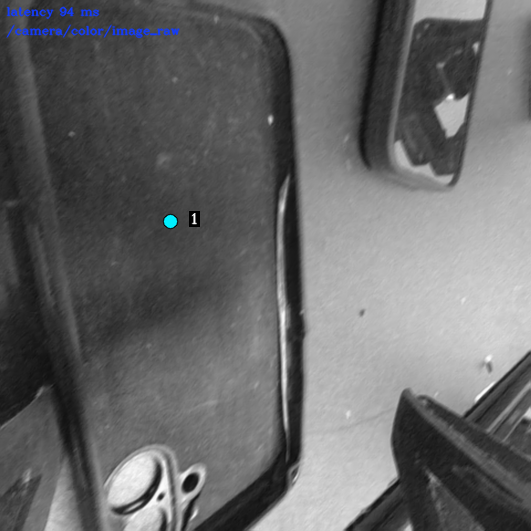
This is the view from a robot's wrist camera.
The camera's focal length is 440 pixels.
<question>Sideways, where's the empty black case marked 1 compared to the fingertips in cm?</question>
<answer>left: 1.5</answer>
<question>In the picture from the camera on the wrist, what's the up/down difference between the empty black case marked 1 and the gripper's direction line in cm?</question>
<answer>up: 3.4</answer>
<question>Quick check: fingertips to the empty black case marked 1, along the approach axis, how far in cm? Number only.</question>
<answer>3.3</answer>
